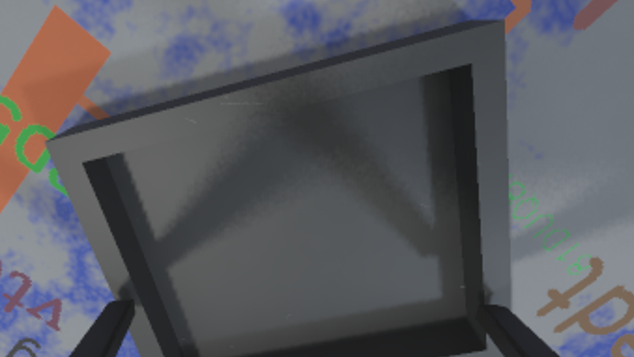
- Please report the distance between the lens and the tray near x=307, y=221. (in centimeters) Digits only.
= 11.5
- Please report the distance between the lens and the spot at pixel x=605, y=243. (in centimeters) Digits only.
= 13.0
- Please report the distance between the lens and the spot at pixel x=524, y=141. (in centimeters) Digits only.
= 11.8
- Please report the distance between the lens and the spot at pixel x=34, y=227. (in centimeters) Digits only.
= 10.9
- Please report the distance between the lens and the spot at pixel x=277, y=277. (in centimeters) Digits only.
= 11.9
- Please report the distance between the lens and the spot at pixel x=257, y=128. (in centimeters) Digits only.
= 10.6
